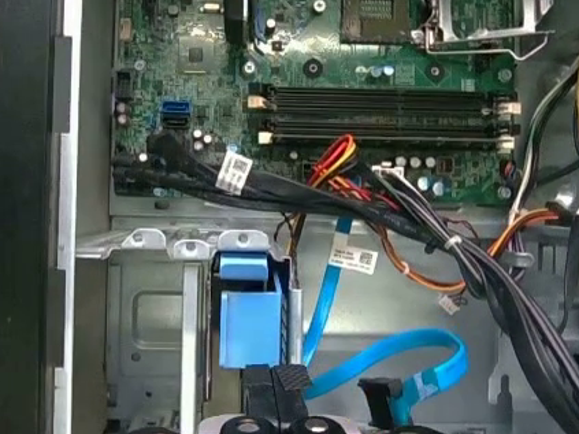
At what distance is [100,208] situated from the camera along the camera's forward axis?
290 mm

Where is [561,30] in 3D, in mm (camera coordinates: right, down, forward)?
(150, -103, 307)

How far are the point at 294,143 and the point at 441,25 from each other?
11.4 centimetres

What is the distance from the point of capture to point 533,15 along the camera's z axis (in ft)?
1.034

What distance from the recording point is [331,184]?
11.24 inches

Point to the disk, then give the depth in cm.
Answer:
(249, 321), 19.0 cm

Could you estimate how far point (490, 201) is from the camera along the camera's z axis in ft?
1.131

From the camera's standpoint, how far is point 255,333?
190mm

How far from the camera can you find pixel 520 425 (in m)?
0.346

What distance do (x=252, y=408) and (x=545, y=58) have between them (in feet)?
1.011

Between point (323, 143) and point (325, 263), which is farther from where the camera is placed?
point (325, 263)

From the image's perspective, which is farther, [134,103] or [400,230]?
[134,103]

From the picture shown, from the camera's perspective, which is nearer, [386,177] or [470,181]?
[386,177]

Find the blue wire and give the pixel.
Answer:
[403,341]

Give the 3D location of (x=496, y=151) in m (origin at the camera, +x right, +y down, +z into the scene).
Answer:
(0.125, -0.040, 0.340)

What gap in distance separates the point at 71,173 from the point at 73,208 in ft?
0.039

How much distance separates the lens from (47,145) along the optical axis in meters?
0.165

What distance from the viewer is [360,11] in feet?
1.083

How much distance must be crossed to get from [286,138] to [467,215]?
0.413 ft
